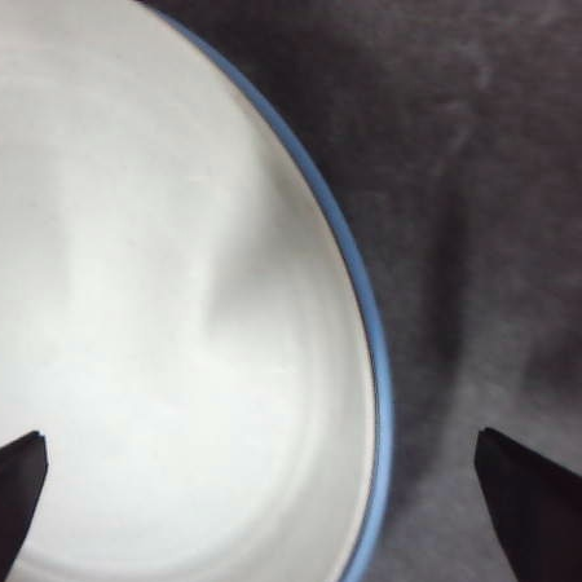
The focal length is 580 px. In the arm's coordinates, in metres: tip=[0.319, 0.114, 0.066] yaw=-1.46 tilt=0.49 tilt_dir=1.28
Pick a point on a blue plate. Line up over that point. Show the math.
Blue plate: at (360, 312)
Spot straight below the gripper: (319, 402)
Offset right in the image ≈ 0.010 m
Offset up in the image ≈ 0.025 m
Image right, in the arm's axes = (cos(yaw), sin(yaw)) = (cos(-1.46), sin(-1.46)) = (0.111, -0.994)
Image up, in the arm's axes = (-sin(yaw), cos(yaw)) = (0.994, 0.111)
Move = offset right × image right + offset up × image up = 0.010 × (0.111, -0.994) + 0.025 × (0.994, 0.111) = (0.026, -0.007) m
Target = tip + move = (0.319, 0.114) + (0.026, -0.007) = (0.345, 0.107) m
Length of the move = √(0.026² + (-0.007)²) = 0.027 m
Lined up before the move (within 0.02 m)? 0.027 ≥ 0.02, so no
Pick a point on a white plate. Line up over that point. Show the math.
White plate: at (95, 258)
Spot straight below the gripper: (319, 402)
Offset right in the image ≈ -0.074 m
Offset up in the image ≈ 0.033 m
Image right, in the arm's axes = (cos(yaw), sin(yaw)) = (cos(-1.46), sin(-1.46)) = (0.111, -0.994)
Image up, in the arm's axes = (-sin(yaw), cos(yaw)) = (0.994, 0.111)
Move = offset right × image right + offset up × image up = -0.074 × (0.111, -0.994) + 0.033 × (0.994, 0.111) = (0.025, 0.077) m
Target = tip + move = (0.319, 0.114) + (0.025, 0.077) = (0.344, 0.191) m
Length of the move = √(0.025² + 0.077²) = 0.081 m
Lined up before the move (within 0.02 m)? 0.081 ≥ 0.02, so no
